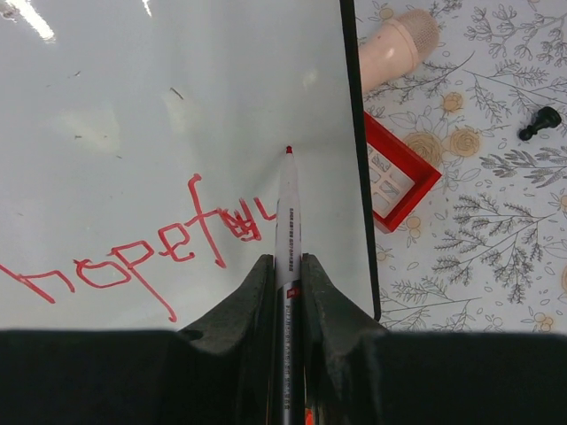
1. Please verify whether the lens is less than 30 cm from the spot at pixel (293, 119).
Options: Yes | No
Yes
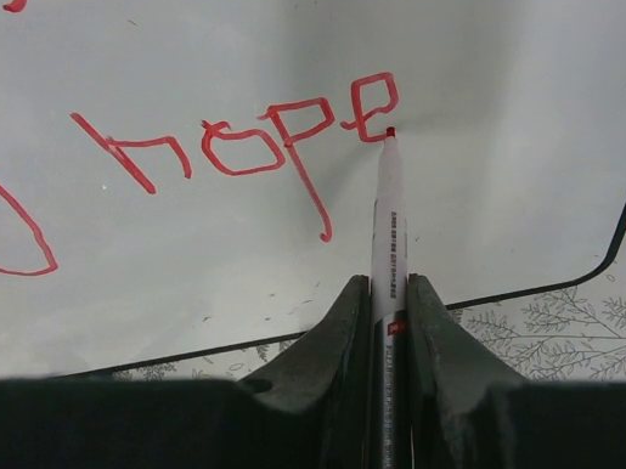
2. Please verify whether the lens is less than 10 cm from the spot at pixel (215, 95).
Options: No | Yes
No
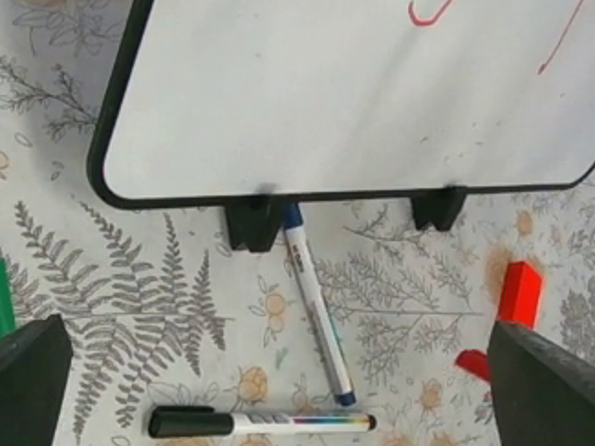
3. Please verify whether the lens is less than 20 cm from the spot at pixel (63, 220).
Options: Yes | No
No
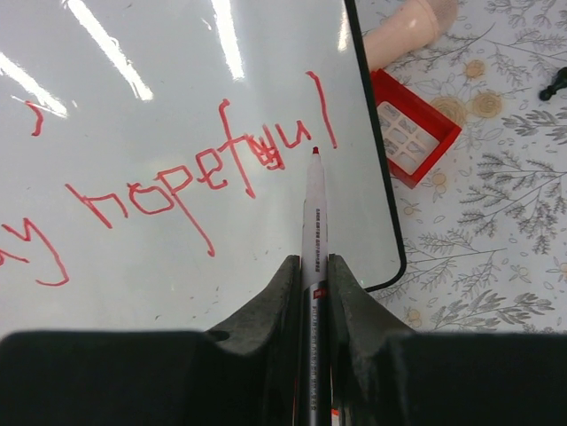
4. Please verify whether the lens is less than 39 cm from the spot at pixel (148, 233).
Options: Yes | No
Yes
